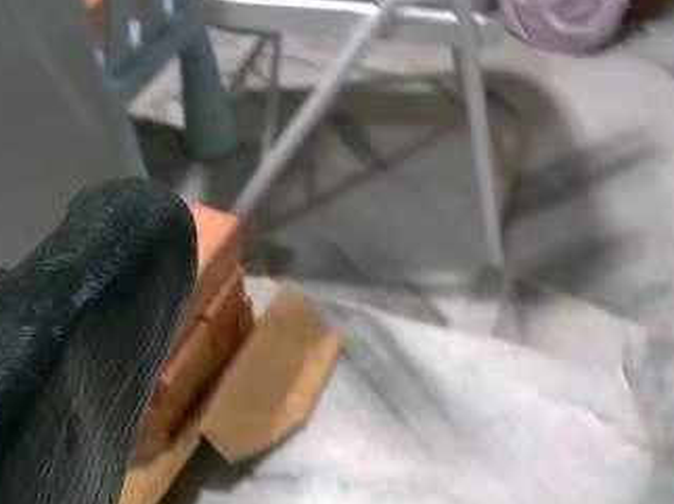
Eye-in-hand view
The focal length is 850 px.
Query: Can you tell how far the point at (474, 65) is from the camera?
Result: around 36.2 inches
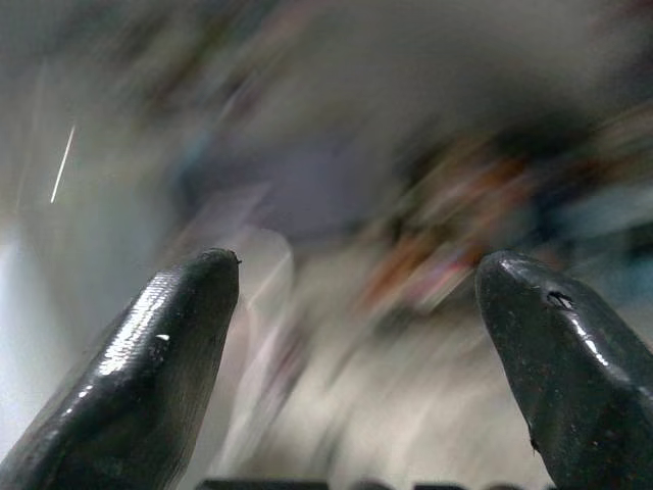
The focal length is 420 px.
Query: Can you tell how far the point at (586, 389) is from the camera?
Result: around 2.5 inches
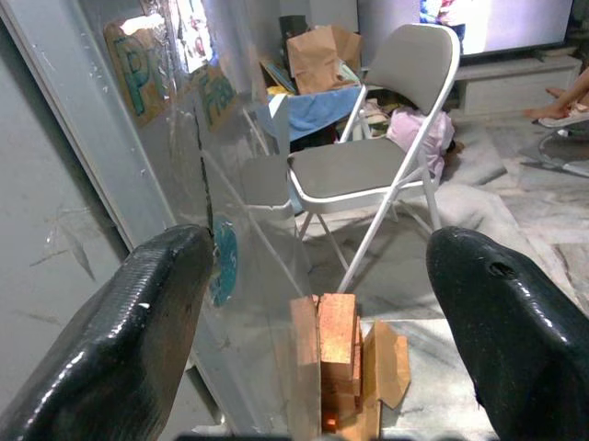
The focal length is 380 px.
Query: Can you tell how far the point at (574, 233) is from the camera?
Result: around 47.6 inches
